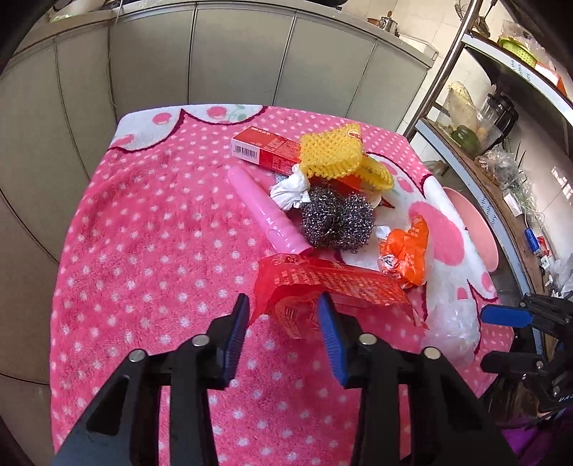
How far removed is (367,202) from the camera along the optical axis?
0.176 meters

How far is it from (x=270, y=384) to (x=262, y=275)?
72 millimetres

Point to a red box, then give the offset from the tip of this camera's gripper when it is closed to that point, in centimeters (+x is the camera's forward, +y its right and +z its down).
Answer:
(265, 147), offset (7.0, -1.9, -12.8)

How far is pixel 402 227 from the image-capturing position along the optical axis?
236mm

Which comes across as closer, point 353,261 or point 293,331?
point 293,331

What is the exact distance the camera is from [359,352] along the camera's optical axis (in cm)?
7.3

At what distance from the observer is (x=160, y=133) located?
0.744ft

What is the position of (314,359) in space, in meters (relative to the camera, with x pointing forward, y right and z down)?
(0.136, 0.020, 0.079)

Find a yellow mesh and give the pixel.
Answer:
[333,154]

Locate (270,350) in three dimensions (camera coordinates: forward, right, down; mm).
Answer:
(134, -9, 70)

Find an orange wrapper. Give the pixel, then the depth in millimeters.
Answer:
[408, 251], 146 millimeters

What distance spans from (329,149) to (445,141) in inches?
22.08

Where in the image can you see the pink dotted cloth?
[154, 251]

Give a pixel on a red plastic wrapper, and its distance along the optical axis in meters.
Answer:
(322, 283), 0.109 meters

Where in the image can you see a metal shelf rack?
[475,174]

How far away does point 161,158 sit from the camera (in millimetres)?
202

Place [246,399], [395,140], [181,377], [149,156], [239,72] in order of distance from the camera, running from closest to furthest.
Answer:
[181,377] → [246,399] → [149,156] → [395,140] → [239,72]

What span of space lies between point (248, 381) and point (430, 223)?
0.935 feet

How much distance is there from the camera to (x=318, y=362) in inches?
5.34

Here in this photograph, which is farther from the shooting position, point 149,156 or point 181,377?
point 149,156

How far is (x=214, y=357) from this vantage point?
0.074 metres

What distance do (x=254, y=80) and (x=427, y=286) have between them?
985 mm

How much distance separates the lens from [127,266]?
138mm
